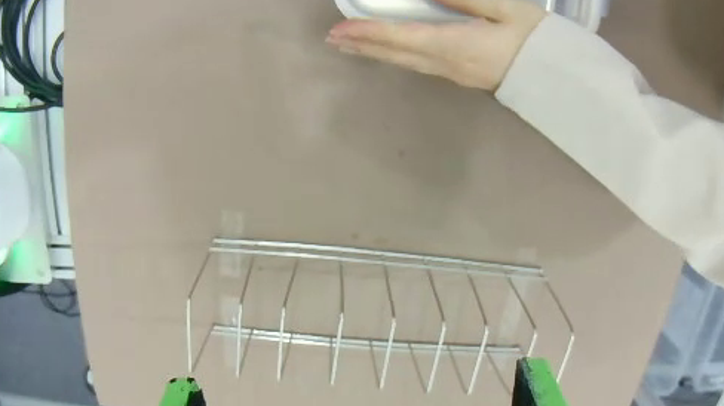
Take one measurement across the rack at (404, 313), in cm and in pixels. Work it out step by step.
True size ≈ 37.9 cm
Edge pixels: (188, 304), (572, 334)
Apparent size = √((572 - 188)² + (334 - 304)²) = 385 px
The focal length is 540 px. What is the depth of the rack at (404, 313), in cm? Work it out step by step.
Depth = focal length · true size / apparent size = 540 · 37.9 / 385 = 53.2 cm
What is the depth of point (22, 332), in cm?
149.7
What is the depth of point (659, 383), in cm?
163.8
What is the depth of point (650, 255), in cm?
48.9
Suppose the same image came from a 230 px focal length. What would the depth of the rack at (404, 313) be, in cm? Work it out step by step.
Depth = focal length · true size / apparent size = 230 · 37.9 / 385 = 22.6 cm
